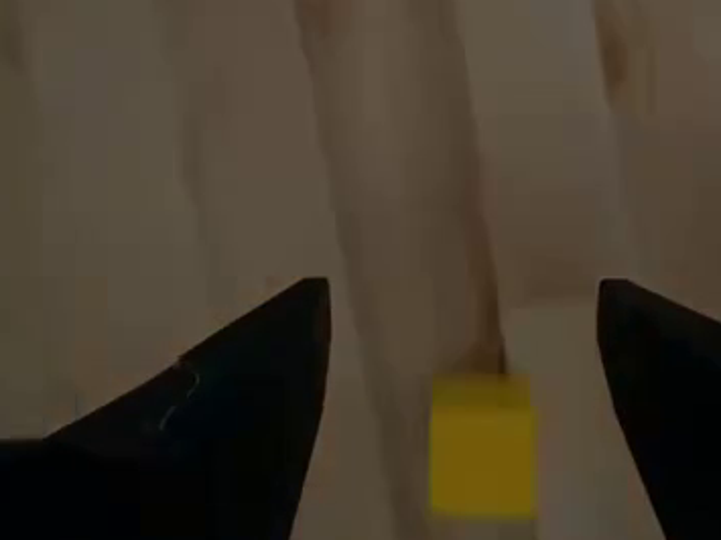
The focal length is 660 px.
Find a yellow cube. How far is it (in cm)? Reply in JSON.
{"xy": [480, 445], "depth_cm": 18.6}
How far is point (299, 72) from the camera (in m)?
0.213
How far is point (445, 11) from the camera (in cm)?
20.9
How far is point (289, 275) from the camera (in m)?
0.213
